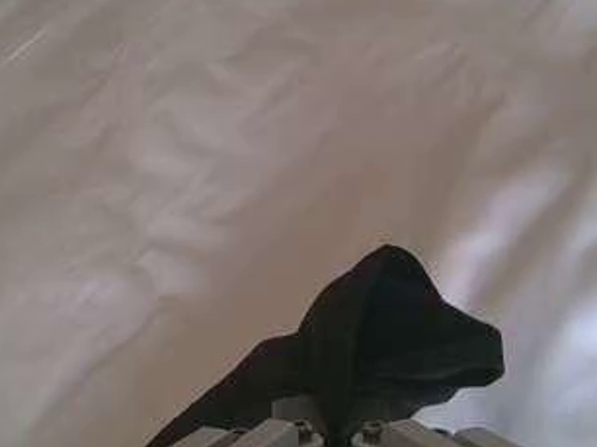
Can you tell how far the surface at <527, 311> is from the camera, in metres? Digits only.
0.305
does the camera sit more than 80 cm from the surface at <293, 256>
no
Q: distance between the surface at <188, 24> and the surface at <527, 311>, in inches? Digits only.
19.8
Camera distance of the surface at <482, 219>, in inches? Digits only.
13.8
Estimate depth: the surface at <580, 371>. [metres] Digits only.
0.276
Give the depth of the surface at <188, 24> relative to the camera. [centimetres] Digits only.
71.3
